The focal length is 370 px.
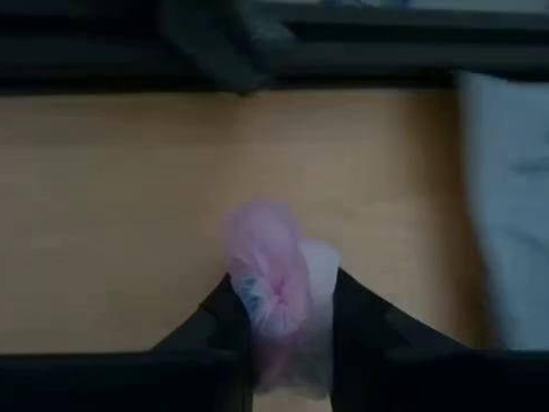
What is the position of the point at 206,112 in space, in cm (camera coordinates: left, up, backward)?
(2.4, 3.3, -13.1)

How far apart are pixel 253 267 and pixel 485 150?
0.340ft

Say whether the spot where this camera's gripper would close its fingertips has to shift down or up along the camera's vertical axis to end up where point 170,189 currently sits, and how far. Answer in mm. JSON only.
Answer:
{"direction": "up", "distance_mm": 26}

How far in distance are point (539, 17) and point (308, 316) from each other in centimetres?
14.7

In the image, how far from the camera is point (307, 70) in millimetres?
127

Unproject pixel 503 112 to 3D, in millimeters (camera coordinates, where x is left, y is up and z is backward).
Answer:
(-86, 35, -144)

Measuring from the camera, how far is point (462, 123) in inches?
6.12

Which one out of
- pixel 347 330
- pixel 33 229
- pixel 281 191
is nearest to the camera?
pixel 347 330

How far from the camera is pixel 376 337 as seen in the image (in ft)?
0.205

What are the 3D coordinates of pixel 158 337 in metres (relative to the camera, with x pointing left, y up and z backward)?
(0.038, -0.042, -0.117)

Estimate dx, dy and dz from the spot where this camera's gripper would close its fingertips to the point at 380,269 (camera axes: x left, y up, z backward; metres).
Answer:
(-0.036, -0.004, -0.031)

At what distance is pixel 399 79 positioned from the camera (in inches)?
5.81

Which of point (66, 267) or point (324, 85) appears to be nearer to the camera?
point (66, 267)

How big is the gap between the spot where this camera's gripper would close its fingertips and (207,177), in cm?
4.4

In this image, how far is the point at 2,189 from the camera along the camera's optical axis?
0.109 m

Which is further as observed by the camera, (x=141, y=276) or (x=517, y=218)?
(x=517, y=218)

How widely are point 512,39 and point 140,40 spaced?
135mm

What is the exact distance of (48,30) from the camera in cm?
10.6

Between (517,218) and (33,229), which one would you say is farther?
(517,218)

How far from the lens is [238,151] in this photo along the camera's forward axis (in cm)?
13.2

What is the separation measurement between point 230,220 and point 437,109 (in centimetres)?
9.7

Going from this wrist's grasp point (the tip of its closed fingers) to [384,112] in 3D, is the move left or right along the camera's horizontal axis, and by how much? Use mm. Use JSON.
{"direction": "right", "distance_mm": 39}

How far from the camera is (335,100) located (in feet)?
0.470

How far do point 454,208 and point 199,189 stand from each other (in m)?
0.101

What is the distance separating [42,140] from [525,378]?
13.1 cm

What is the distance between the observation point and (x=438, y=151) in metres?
0.152

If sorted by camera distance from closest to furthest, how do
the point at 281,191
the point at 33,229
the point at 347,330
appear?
the point at 347,330
the point at 33,229
the point at 281,191
